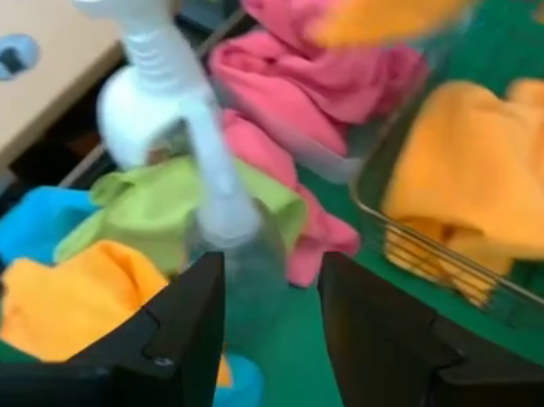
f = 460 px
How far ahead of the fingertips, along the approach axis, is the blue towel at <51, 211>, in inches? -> 12.4 inches.
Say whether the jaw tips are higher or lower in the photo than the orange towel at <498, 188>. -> Lower.
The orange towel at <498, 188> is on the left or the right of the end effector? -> Right.
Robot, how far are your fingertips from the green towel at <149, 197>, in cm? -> 30.1 centimeters.
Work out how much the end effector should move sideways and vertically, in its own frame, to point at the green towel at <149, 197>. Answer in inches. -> 2.8 inches left / 3.3 inches down.
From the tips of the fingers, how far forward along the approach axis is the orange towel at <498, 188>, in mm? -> 255 millimeters.
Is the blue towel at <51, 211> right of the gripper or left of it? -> Left.
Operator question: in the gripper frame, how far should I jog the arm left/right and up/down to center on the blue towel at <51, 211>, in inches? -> 6.8 inches left / 4.4 inches down.
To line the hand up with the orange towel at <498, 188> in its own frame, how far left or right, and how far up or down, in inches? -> 8.6 inches right / 2.6 inches down.
